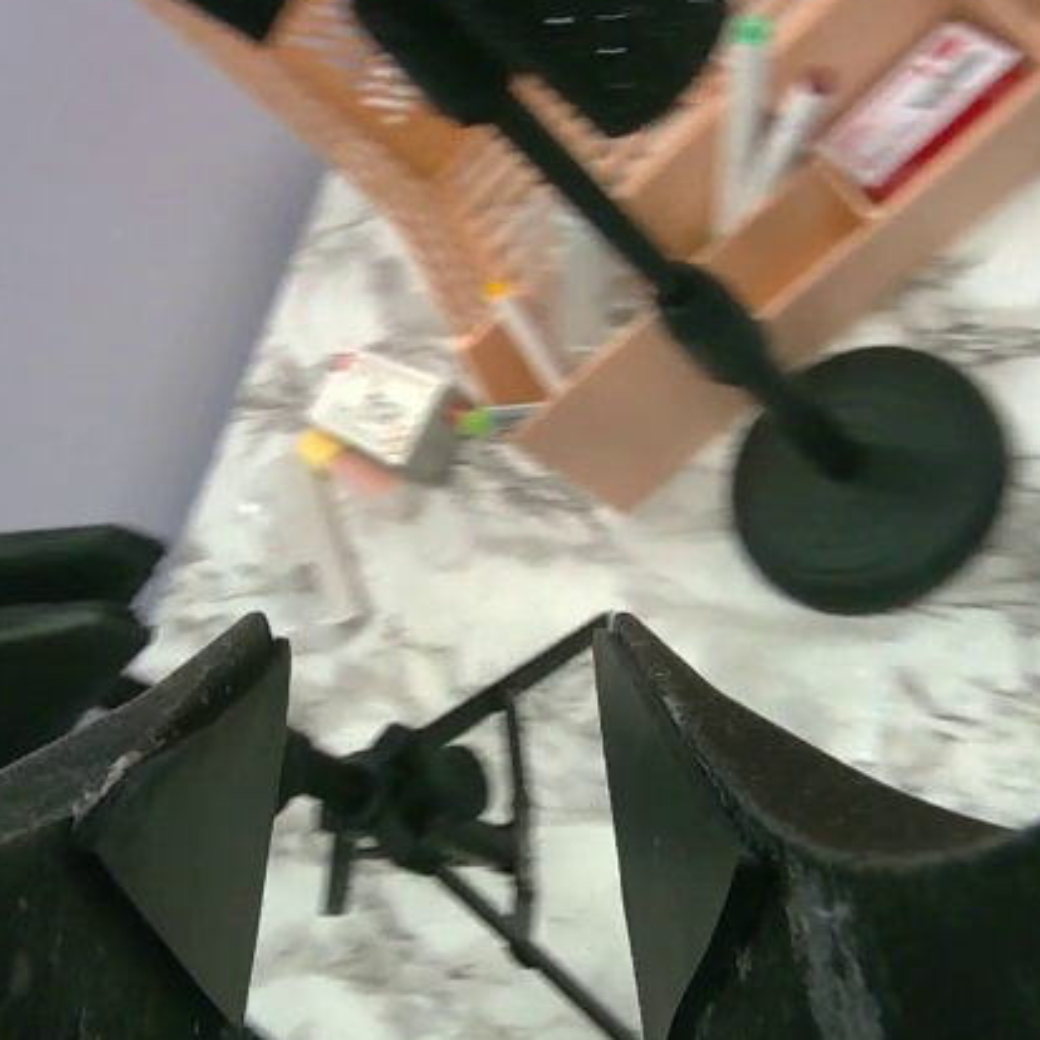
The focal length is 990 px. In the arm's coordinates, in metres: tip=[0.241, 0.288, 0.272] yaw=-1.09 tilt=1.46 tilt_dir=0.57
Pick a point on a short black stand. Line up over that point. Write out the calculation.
Short black stand: pixel (405, 805)
Where the gripper would land: (976, 887)
Offset right in the image ≈ -0.097 m
Offset up in the image ≈ 0.012 m
Image right, in the arm's axes = (cos(yaw), sin(yaw)) = (cos(-1.09), sin(-1.09)) = (0.462, -0.887)
Image up, in the arm's axes = (-sin(yaw), cos(yaw)) = (0.887, 0.462)
Move = offset right · image right + offset up · image up = -0.097 · (0.462, -0.887) + 0.012 · (0.887, 0.462) = (-0.034, 0.092) m
Goal = tip + move = (0.241, 0.288) + (-0.034, 0.092) = (0.207, 0.380) m
Length of the move = √((-0.034)² + 0.092²) = 0.098 m
Lined up already (within 0.02 m)? 0.098 ≥ 0.02, so no
